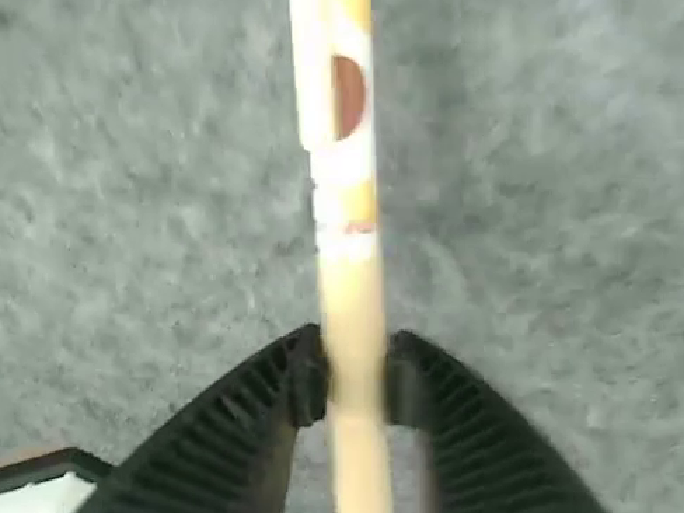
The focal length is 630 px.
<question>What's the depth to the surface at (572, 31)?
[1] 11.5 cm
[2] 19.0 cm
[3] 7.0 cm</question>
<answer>[1]</answer>
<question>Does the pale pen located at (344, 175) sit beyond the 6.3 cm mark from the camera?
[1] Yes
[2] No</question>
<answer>[1]</answer>
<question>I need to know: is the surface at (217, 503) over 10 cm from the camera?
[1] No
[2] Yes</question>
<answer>[1]</answer>
